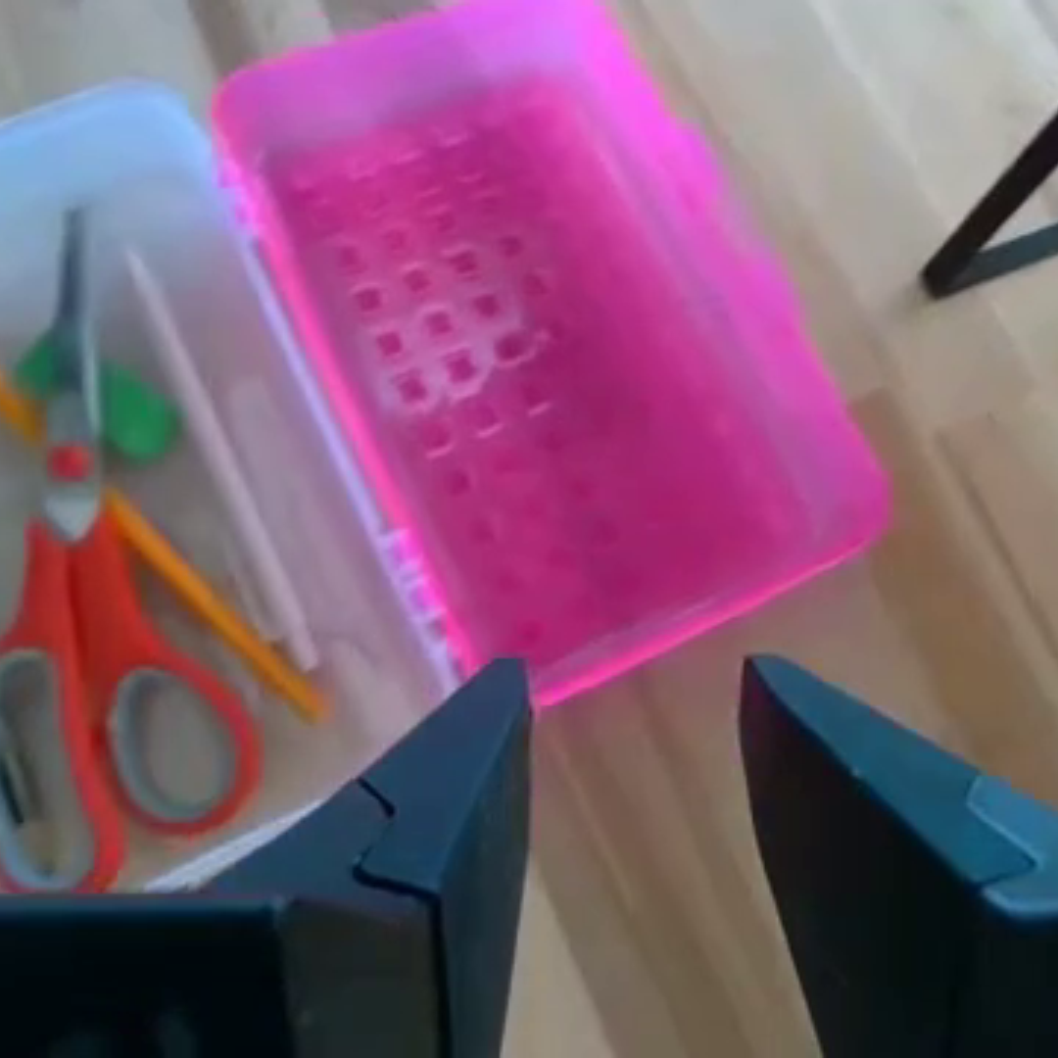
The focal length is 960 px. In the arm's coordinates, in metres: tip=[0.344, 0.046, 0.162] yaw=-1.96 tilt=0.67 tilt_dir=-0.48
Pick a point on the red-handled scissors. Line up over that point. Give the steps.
Red-handled scissors: at (80, 662)
Where the gripper would land: (552, 784)
Gap right in the image ≈ -0.127 m
Gap up in the image ≈ 0.029 m
Image right, in the arm's axes = (cos(yaw), sin(yaw)) = (cos(-1.96), sin(-1.96)) = (-0.379, -0.925)
Image up, in the arm's axes = (-sin(yaw), cos(yaw)) = (0.925, -0.379)
Move = gap right × image right + gap up × image up = -0.127 × (-0.379, -0.925) + 0.029 × (0.925, -0.379) = (0.075, 0.106) m
New position = tip + move = (0.344, 0.046) + (0.075, 0.106) = (0.419, 0.152) m
Length of the move = √(0.075² + 0.106²) = 0.130 m
Lined up already (within 0.02 m)? 0.130 ≥ 0.02, so no
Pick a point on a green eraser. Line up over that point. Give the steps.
Green eraser: at (139, 412)
Where the gripper would land: (552, 784)
Gap right in the image ≈ -0.125 m
Gap up in the image ≈ 0.107 m
Image right, in the arm's axes = (cos(yaw), sin(yaw)) = (cos(-1.96), sin(-1.96)) = (-0.379, -0.925)
Image up, in the arm's axes = (-sin(yaw), cos(yaw)) = (0.925, -0.379)
Move = gap right × image right + gap up × image up = -0.125 × (-0.379, -0.925) + 0.107 × (0.925, -0.379) = (0.146, 0.075) m
New position = tip + move = (0.344, 0.046) + (0.146, 0.075) = (0.490, 0.121) m
Length of the move = √(0.146² + 0.075²) = 0.164 m
Lined up already (within 0.02 m)? 0.164 ≥ 0.02, so no
